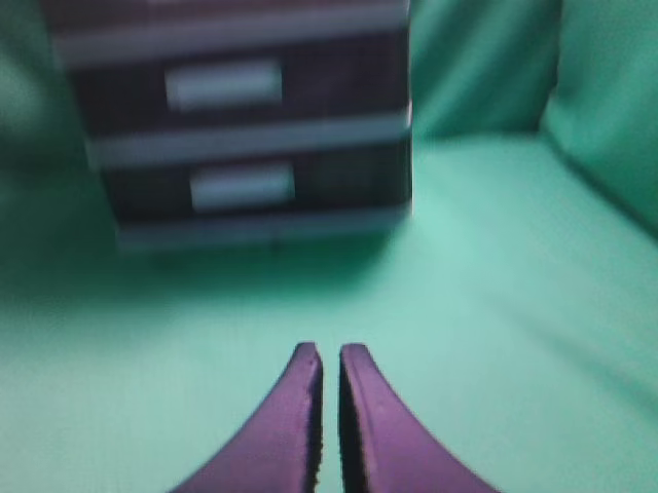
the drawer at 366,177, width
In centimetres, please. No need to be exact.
6
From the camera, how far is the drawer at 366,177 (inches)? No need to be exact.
20
